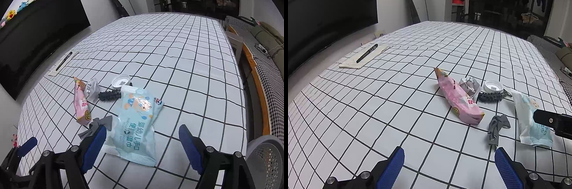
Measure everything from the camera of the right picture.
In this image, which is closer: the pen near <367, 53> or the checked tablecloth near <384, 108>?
The checked tablecloth.
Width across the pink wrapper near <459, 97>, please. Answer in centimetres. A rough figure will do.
Somewhere near 3 centimetres.
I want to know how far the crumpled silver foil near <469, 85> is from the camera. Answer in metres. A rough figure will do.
The camera is 0.23 metres from the crumpled silver foil near <469, 85>.
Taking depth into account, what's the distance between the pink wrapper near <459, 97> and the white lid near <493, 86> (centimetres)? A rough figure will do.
11 centimetres
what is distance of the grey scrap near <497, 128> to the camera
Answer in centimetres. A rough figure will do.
About 19 centimetres from the camera.
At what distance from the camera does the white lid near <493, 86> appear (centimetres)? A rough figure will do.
28 centimetres, roughly.
